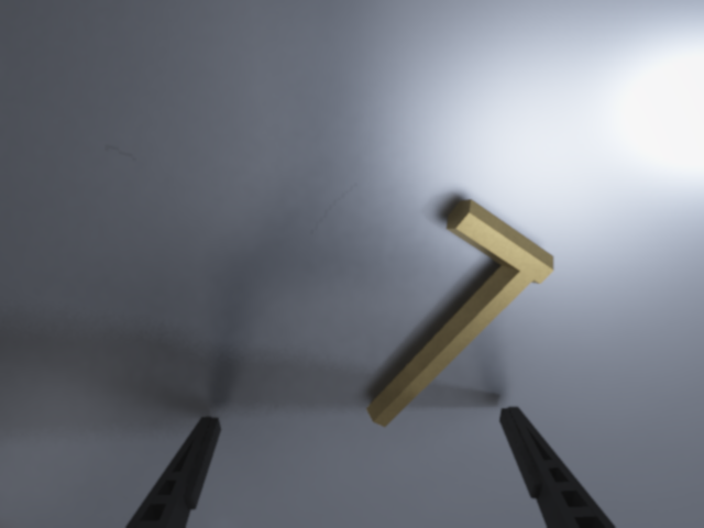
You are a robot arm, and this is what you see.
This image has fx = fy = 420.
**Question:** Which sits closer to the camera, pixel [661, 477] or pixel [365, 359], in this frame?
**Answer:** Pixel [365, 359]

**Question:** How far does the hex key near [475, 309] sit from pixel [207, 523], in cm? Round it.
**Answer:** About 13 cm

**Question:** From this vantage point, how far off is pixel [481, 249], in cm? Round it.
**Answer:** About 10 cm

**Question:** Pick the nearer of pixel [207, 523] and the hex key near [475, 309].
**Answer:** The hex key near [475, 309]

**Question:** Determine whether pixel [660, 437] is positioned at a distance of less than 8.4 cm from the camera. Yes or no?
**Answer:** No

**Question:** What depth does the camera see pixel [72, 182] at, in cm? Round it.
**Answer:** About 9 cm

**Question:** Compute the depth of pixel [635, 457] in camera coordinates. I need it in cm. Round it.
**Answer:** About 14 cm

